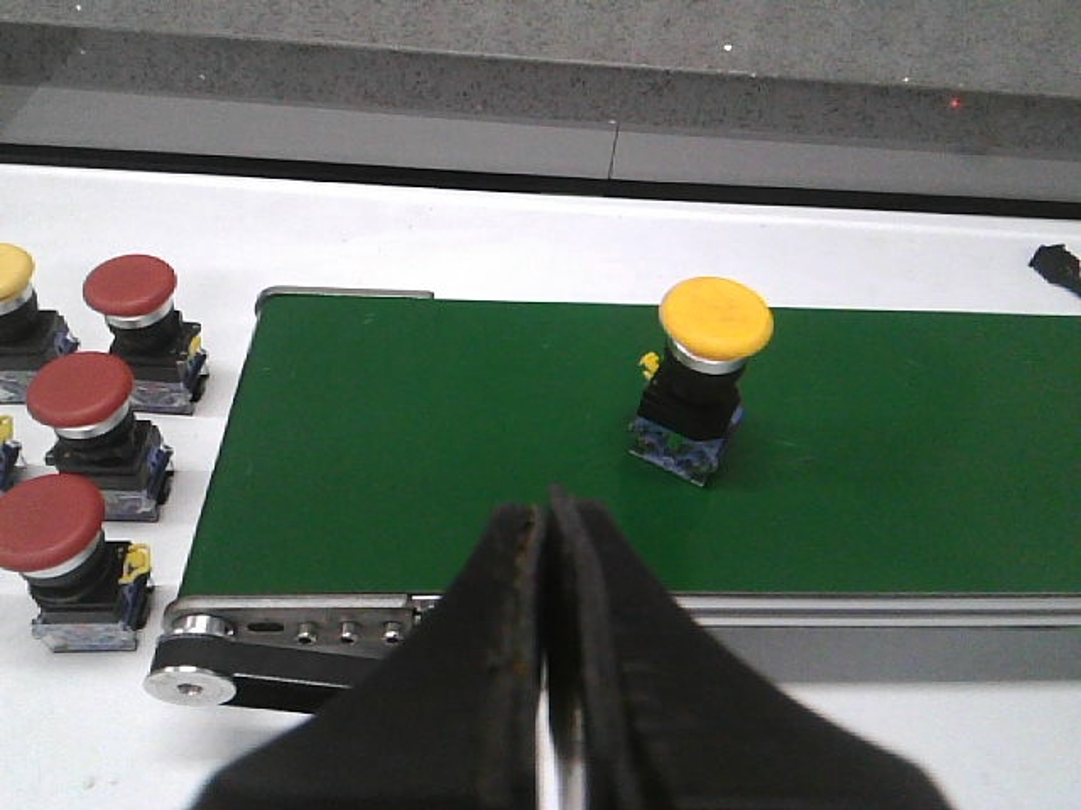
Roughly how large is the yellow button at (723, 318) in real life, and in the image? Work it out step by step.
Real size ≈ 3.6 cm
Edges: (661, 318), (771, 318)
Size in pixels = 771 - 661 = 110 px
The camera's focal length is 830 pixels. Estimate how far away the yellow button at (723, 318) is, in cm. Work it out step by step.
Distance from the camera = focal length · real size / size in pixels = 830 · 3.6 / 110 = 27.2 cm
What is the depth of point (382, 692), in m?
0.07
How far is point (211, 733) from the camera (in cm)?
30.8
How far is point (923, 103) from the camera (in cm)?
51.5
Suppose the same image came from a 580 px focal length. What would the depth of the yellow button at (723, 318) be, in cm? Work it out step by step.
Distance from the camera = focal length · real size / size in pixels = 580 · 3.6 / 110 = 19.0 cm
